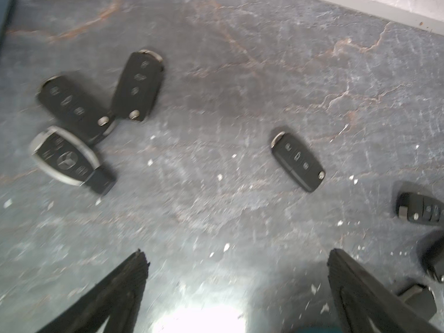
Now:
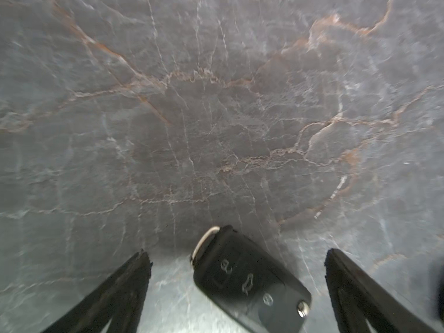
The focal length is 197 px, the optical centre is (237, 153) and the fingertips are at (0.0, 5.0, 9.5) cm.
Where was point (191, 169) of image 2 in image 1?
[271, 106]
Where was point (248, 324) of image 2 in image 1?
[295, 174]
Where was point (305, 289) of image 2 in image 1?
[323, 169]
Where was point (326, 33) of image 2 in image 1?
[343, 48]
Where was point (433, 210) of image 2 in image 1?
[398, 153]
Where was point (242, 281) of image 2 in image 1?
[294, 154]
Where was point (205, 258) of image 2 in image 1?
[277, 144]
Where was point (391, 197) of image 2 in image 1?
[372, 140]
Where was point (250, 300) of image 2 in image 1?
[297, 163]
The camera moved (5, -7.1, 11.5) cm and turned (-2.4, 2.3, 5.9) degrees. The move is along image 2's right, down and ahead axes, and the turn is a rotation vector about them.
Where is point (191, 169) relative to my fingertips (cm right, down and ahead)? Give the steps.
In image 1: (271, 106)
Lens distortion: small, but non-square pixels can throw off triangulation
Estimated depth ≈ 11.0 cm
Right of the camera = (x − centre x) × depth / focal length = (191 − 237) × 11.0 / 197 = -2.6 cm
Down from the camera = (y − centre y) × depth / focal length = (169 − 153) × 11.0 / 197 = 0.9 cm
Offset = (right, down, depth) − fingertips = (-2.6, 0.9, 11.0) − (0.0, 5.0, 9.5) = (-2.6, -4.1, 1.5) cm
If I closed now, would that point be between the fingertips? no
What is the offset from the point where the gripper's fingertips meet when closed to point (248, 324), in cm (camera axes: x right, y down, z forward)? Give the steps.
In image 1: (295, 174)
Lens distortion: small
With the camera's turn undone = (295, 174) rotated by (2.4, -2.3, -5.9) degrees = (288, 160)
Disparity in y = 160 − 324 = -164 px
Pixels from centre = 160 − 153 = 7 px
Depth = (focal length × move down − pixels from centre × move ahead) / disparity = (197 × (-7.1) − 7 × 11.5) / (-164) = (-1398.7 − 80.5) / (-164) = -1479.2 / (-164) = 9.0 cm
Right of the camera ≈ 0.5 cm
Down from the camera ≈ 7.3 cm
Offset = (right, down, depth) − fingertips = (0.5, 7.3, 9.0) − (0.0, 5.0, 9.5) = (0.5, 2.3, -0.5) cm
If I closed now, would that point be between the fingertips? no
